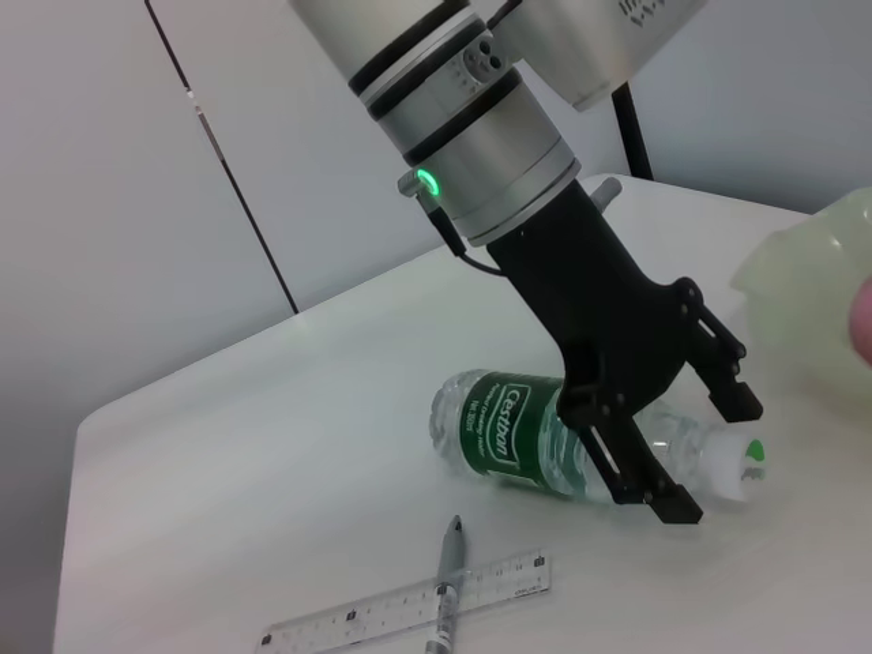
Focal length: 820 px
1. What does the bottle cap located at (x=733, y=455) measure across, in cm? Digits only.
2.7
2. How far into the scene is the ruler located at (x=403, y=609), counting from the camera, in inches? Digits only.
15.8
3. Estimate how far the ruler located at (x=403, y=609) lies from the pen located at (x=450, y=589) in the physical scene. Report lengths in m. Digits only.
0.028
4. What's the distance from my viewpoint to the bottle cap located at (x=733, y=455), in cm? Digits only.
35.8
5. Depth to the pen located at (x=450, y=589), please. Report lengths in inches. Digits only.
15.4
